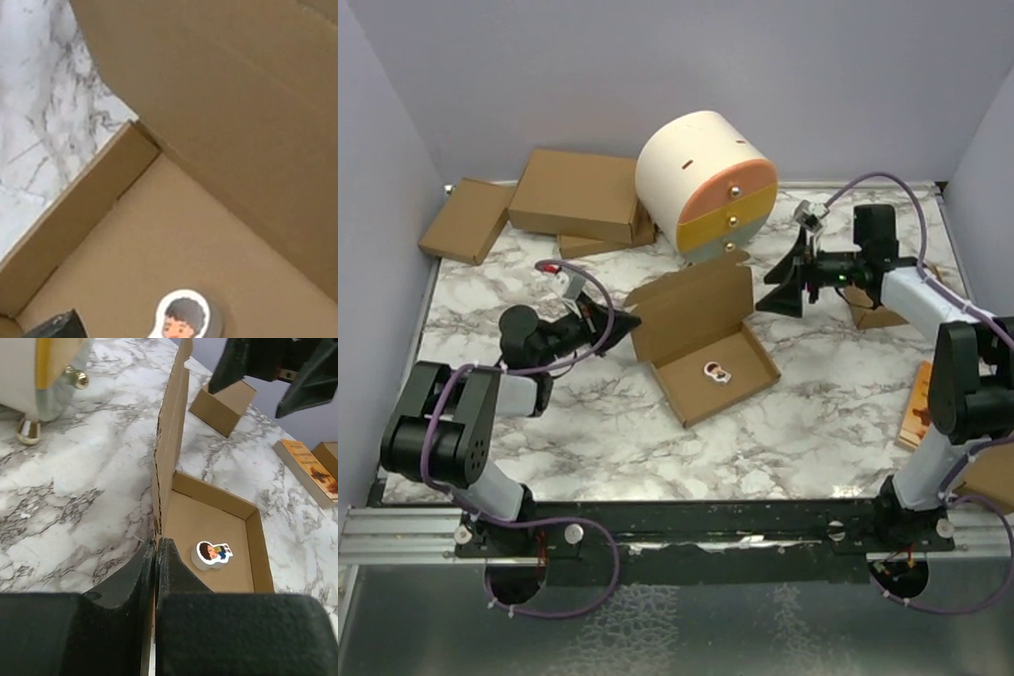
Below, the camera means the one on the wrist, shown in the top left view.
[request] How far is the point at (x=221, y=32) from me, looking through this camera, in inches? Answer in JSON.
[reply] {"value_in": 9.1}
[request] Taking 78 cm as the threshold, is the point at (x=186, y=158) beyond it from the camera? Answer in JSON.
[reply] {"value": false}
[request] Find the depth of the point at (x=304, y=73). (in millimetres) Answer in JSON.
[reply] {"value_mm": 201}
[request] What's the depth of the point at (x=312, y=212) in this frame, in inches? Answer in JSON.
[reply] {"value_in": 10.0}
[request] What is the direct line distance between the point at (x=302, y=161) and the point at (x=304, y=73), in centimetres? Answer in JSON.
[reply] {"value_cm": 4.2}
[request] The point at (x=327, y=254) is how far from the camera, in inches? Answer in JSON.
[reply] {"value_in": 10.5}
